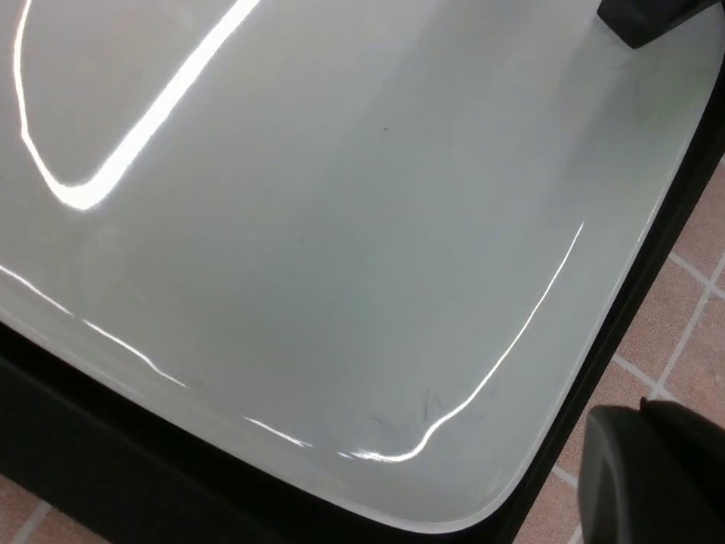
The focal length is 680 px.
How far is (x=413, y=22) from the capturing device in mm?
242

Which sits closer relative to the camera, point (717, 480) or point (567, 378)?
point (717, 480)

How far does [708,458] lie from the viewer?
9.5 centimetres

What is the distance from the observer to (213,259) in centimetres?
21.8

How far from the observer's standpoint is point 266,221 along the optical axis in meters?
0.22

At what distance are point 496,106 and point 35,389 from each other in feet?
0.57

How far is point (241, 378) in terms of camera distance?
0.21m

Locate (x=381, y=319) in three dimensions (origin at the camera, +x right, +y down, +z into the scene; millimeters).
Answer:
(6, 16, 226)

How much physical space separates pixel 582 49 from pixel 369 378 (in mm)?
145

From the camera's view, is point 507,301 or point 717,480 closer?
point 717,480

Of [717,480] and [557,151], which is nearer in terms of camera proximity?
[717,480]

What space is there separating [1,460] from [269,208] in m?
0.10

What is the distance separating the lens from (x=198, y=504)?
197mm

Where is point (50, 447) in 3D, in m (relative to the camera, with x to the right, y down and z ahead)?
(-0.086, 0.048, 0.191)

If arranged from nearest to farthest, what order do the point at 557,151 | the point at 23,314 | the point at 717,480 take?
the point at 717,480 → the point at 23,314 → the point at 557,151

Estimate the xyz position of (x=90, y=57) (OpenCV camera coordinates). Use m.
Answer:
(-0.085, -0.067, 0.217)

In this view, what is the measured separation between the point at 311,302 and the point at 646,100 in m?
0.15

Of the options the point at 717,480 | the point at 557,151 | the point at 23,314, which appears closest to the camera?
the point at 717,480

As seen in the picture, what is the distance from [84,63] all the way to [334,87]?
79 millimetres

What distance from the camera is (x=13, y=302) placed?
0.20 m

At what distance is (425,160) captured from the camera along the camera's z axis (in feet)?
0.78

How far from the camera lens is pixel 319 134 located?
0.756 ft
